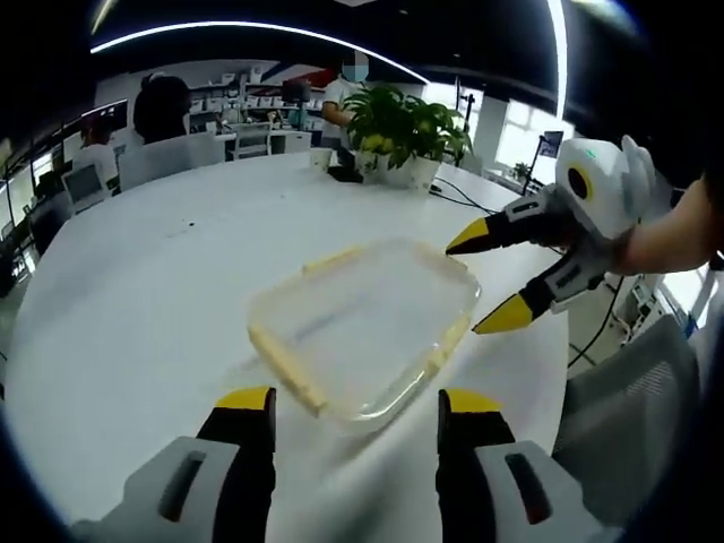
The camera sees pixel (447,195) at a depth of 72 centimetres.
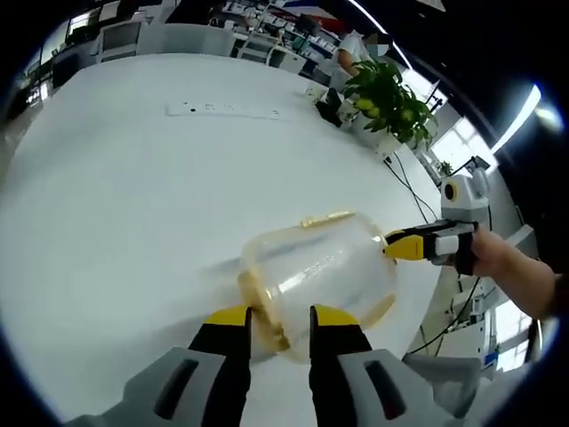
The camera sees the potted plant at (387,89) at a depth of 41 centimetres.
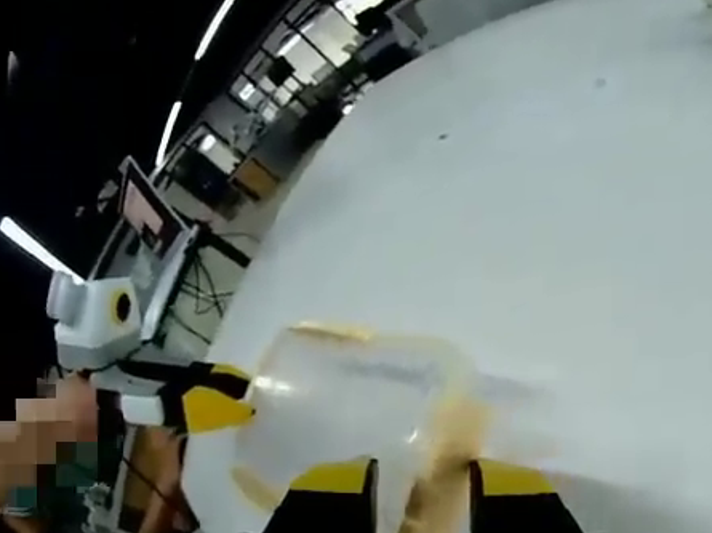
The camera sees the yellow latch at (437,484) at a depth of 11 centimetres.
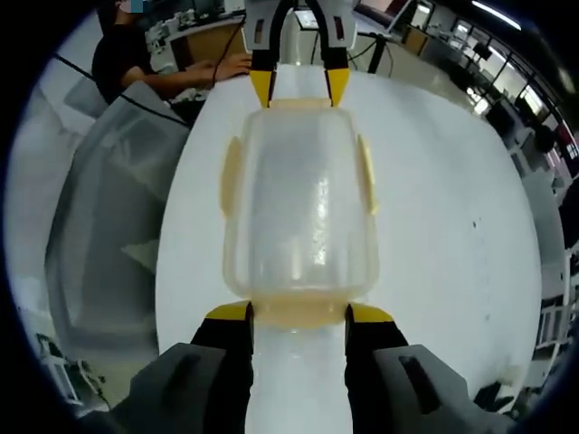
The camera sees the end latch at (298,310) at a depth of 11 centimetres.
